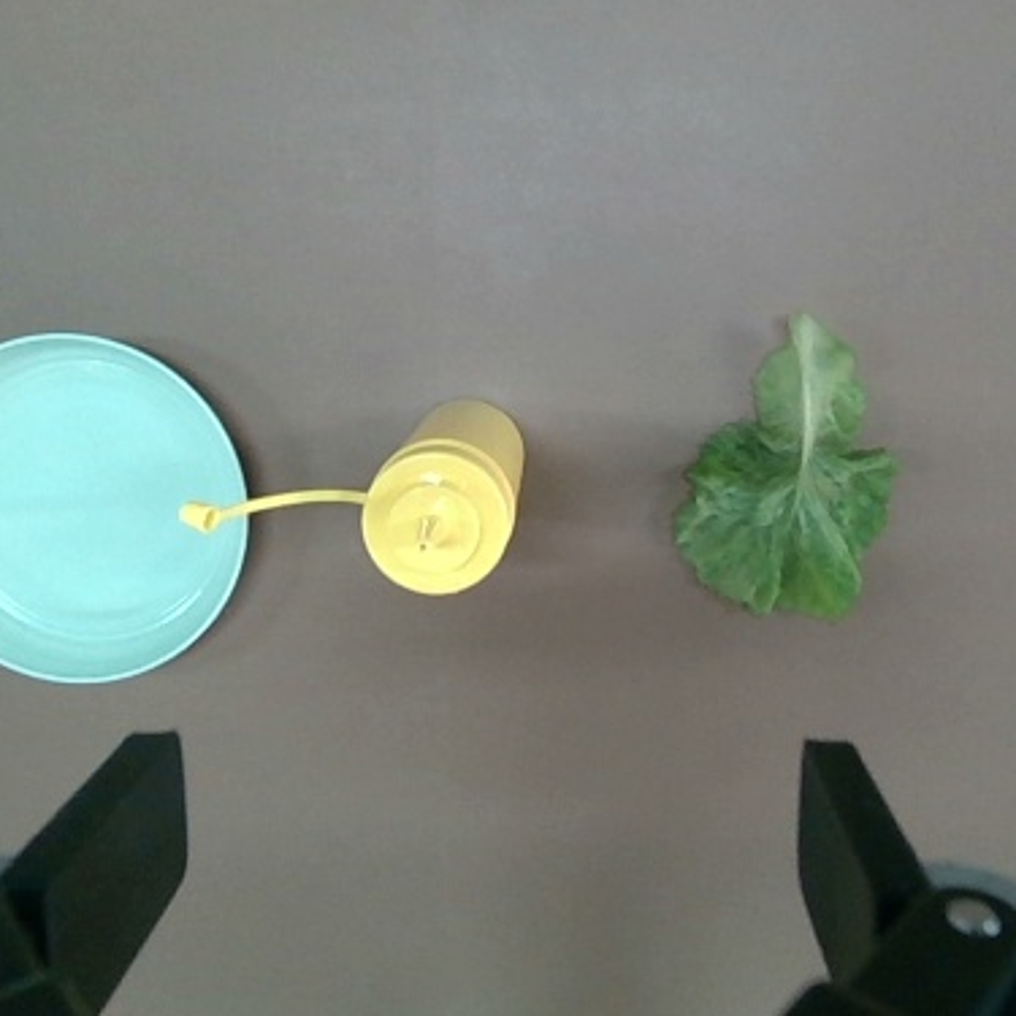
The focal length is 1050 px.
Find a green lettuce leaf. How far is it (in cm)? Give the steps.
Location: (787, 508)
Edge pixels: (743, 603), (849, 354)
Apparent span = √((849 − 743)² + (603 − 354)²) = 271 px
True span ≈ 15.4 cm
Depth = focal length × true span / apparent span = 1050 × 15.4 / 271 = 59.7 cm
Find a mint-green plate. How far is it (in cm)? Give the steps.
Location: (52, 459)
Edge pixels: (70, 334), (70, 681)
Apparent span = 681 − 334 = 347 px
True span ≈ 19.7 cm
Depth = focal length × true span / apparent span = 1050 × 19.7 / 347 = 59.6 cm
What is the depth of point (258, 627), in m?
0.612
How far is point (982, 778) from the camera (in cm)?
61.9
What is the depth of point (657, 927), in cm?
63.1
